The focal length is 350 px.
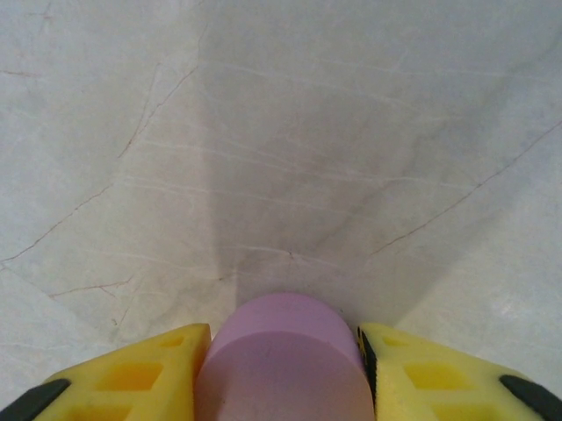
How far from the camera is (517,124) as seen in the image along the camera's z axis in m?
0.080

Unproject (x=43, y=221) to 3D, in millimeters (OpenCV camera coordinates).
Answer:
(-68, 3, 100)

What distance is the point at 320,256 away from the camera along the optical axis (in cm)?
9.2

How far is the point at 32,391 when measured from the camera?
0.060 m

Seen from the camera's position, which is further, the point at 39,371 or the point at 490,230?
the point at 39,371

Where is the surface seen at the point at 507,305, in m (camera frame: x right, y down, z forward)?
(0.060, 0.025, 0.089)

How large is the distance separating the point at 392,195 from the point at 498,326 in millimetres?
46

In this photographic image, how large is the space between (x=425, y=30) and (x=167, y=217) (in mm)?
79

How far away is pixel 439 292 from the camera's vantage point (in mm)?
91

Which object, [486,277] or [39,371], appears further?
[39,371]

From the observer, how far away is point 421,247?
0.089 m

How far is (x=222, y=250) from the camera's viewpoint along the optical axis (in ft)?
0.312

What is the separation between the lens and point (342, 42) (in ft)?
0.266

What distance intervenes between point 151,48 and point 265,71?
0.030 meters

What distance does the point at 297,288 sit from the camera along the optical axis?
3.74 inches

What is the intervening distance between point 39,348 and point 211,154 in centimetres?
8.5

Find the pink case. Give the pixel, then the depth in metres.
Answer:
[281,360], 0.071 metres
